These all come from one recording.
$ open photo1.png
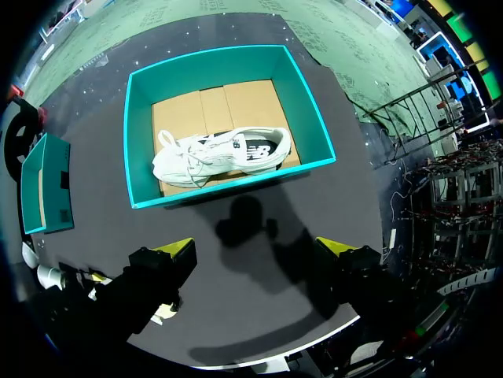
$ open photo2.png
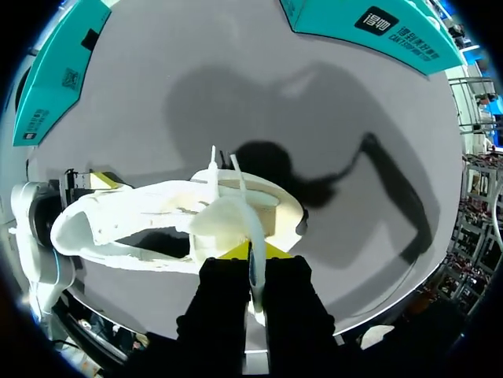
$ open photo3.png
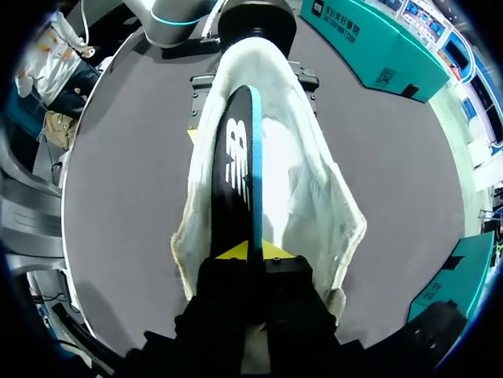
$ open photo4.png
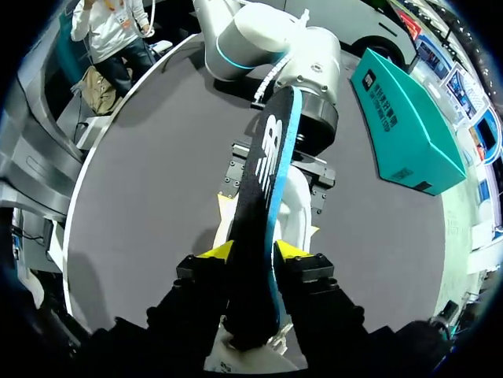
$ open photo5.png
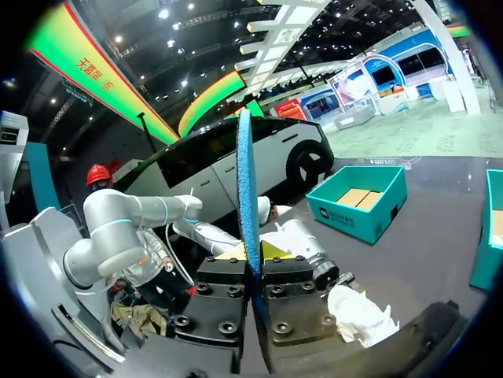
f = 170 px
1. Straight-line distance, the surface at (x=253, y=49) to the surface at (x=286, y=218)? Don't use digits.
two hundred ninety inches
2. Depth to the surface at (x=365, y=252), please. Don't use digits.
seventeen inches
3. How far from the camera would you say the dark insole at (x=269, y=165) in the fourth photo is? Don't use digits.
four inches
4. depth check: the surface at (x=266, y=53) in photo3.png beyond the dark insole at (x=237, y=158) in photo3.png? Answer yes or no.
no
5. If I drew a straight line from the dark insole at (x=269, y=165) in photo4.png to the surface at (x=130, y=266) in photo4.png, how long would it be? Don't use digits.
ten inches
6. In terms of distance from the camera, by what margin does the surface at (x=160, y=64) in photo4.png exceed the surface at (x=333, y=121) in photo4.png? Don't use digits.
ten inches
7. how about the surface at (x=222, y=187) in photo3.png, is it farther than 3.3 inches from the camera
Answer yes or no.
yes
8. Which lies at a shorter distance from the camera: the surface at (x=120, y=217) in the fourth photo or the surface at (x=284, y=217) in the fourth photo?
the surface at (x=284, y=217) in the fourth photo
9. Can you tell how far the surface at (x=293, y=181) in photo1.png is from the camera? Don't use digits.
sixteen inches
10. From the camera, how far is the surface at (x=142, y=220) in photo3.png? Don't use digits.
six inches
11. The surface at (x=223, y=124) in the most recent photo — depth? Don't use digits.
one hundred five inches
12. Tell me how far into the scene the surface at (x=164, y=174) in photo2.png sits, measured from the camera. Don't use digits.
seven inches
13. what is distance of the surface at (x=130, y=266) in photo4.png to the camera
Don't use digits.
seven inches
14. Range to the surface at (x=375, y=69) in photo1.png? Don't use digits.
sixty-six inches
